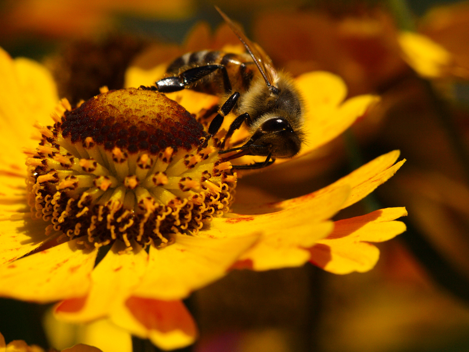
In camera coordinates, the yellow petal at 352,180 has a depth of 6 centimeters.
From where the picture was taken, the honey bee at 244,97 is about 6 centimeters away.
